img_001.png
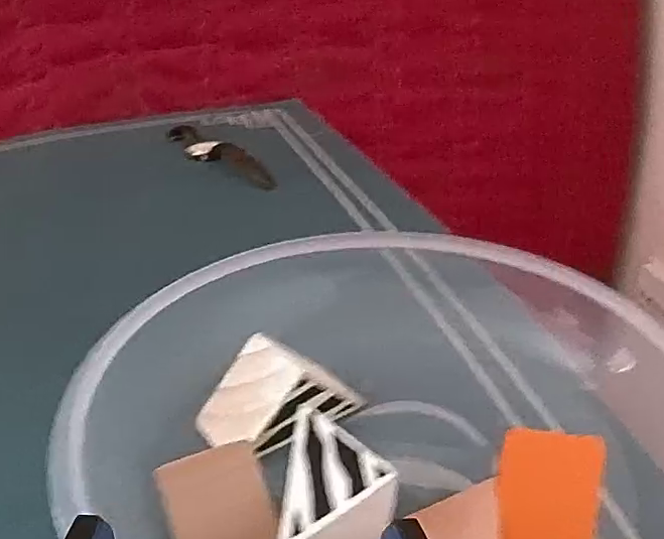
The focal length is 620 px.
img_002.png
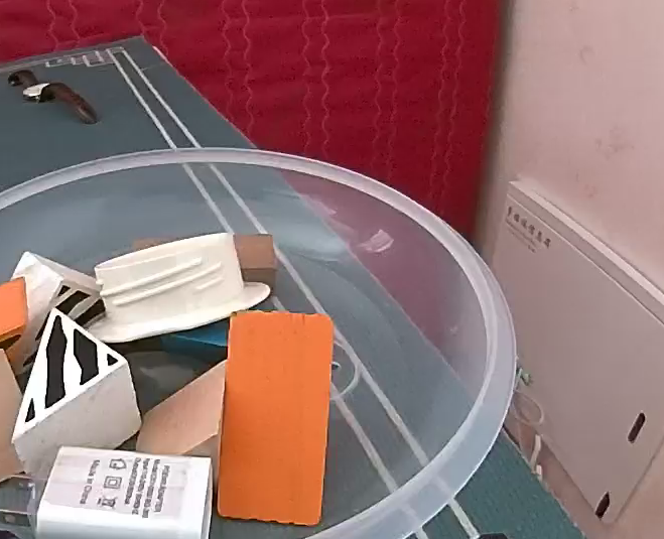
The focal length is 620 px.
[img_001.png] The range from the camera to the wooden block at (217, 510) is 17cm.
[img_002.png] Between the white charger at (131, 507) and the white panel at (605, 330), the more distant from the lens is the white panel.
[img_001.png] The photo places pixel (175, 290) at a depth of 25cm.
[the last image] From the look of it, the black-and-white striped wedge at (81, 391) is 16cm from the camera.
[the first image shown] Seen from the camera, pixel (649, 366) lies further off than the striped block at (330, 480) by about 6cm.
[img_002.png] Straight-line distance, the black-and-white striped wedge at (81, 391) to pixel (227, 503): 5cm.
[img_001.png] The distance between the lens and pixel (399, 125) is 74cm.
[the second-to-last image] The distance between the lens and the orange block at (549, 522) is 15cm.
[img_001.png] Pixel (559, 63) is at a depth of 76cm.
